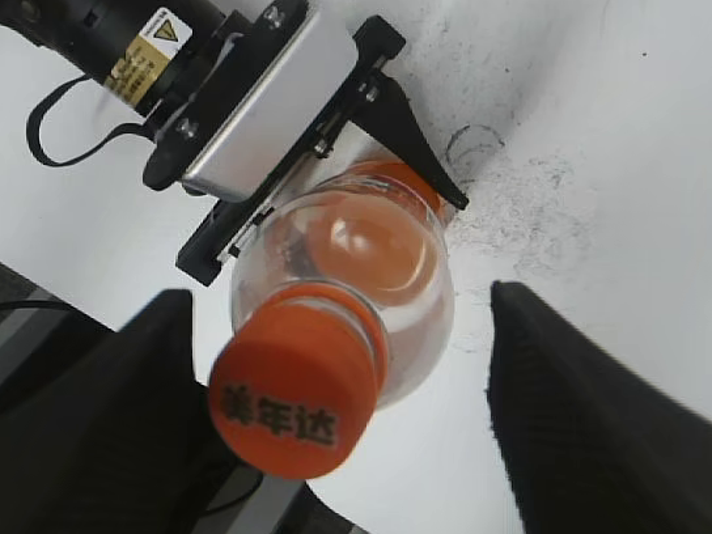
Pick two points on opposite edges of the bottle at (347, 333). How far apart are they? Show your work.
Physical size ~ 5.4 cm
Endpoints: (253, 240), (408, 393)
Apparent size = sqrt((408 - 253)**2 + (393 - 240)**2) = 218 px
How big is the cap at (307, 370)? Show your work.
Physical size ~ 3.3 cm
Endpoints: (247, 461), (356, 297)
Apparent size = sqrt((356 - 247)**2 + (461 - 297)**2) = 197 px
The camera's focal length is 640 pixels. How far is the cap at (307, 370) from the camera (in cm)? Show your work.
Depth = focal length * physical size / apparent size = 640 * 3.3 / 197 = 10.7 cm
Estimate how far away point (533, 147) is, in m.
0.330
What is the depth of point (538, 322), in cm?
10.1
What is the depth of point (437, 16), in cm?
32.8
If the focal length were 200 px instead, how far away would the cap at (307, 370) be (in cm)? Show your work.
Depth = focal length * physical size / apparent size = 200 * 3.3 / 197 = 3.4 cm
